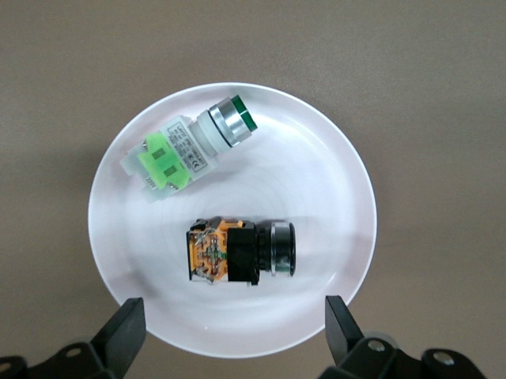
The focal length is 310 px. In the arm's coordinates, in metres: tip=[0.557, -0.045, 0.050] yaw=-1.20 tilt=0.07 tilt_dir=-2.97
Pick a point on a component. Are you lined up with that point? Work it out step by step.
Component: pixel (229, 250)
Where the gripper would land: (237, 279)
Error right in the picture ≈ -0.004 m
Error up in the picture ≈ 0.019 m
Picture right, in the arm's axes = (cos(yaw), sin(yaw)) = (cos(-1.20), sin(-1.20)) = (0.362, -0.932)
Picture up, in the arm's axes = (-sin(yaw), cos(yaw)) = (0.932, 0.362)
Move = error right × picture right + error up × picture up = -0.004 × (0.362, -0.932) + 0.019 × (0.932, 0.362) = (0.016, 0.011) m
Goal = tip + move = (0.557, -0.045) + (0.016, 0.011) = (0.573, -0.034) m
Distance to move = √(0.016² + 0.011²) = 0.019 m
Lined up (within 0.02 m)? 0.019 < 0.02, so yes
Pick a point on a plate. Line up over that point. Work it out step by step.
Plate: pixel (297, 173)
Where the gripper would land: (237, 279)
Error right in the picture ≈ 0.040 m
Error up in the picture ≈ 0.062 m
Picture right, in the arm's axes = (cos(yaw), sin(yaw)) = (cos(-1.20), sin(-1.20)) = (0.362, -0.932)
Picture up, in the arm's axes = (-sin(yaw), cos(yaw)) = (0.932, 0.362)
Move = error right × picture right + error up × picture up = 0.040 × (0.362, -0.932) + 0.062 × (0.932, 0.362) = (0.072, -0.015) m
Goal = tip + move = (0.557, -0.045) + (0.072, -0.015) = (0.629, -0.060) m
Distance to move = √(0.072² + (-0.015)²) = 0.074 m
Lined up before moving (within 0.02 m)? 0.074 ≥ 0.02, so no
